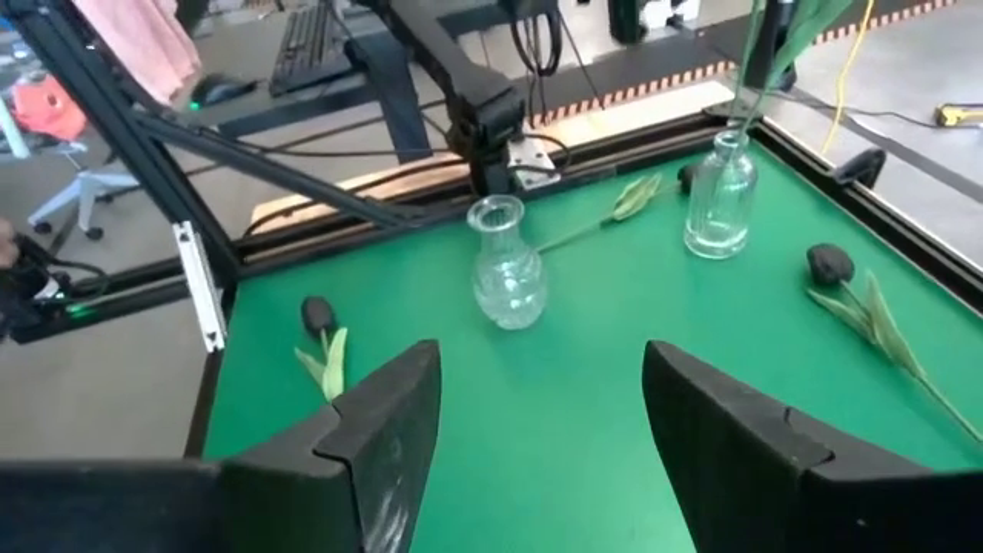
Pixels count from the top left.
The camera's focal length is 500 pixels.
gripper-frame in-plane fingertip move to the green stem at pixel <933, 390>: right 33.6 centimeters, down 16.6 centimeters
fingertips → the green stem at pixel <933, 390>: 44.5 centimeters
